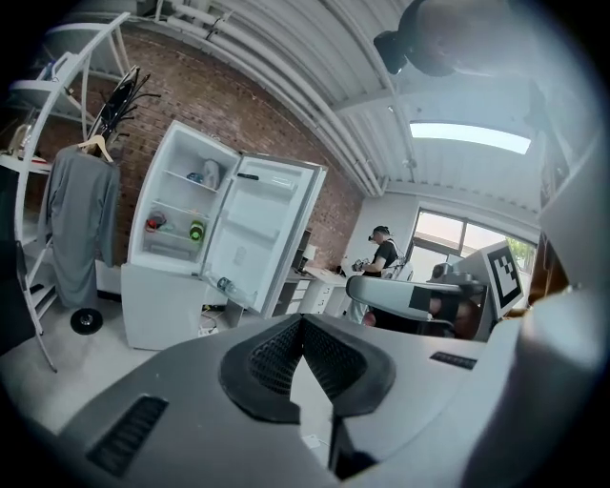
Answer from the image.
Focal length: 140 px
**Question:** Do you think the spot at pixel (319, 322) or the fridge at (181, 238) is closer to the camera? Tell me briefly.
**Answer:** The spot at pixel (319, 322) is nearer the lens.

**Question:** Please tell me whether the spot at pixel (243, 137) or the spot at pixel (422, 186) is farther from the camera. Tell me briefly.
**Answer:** My answer is the spot at pixel (422, 186).

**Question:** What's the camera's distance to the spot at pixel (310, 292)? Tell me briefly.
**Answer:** 2.031 metres from the camera.

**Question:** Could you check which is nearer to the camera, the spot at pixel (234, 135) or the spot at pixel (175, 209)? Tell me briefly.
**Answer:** The spot at pixel (175, 209).

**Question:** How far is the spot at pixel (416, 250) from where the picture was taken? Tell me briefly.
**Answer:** It's 2.280 metres away.

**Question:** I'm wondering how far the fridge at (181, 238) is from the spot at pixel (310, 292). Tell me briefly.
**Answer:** The distance is about 1.714 metres.

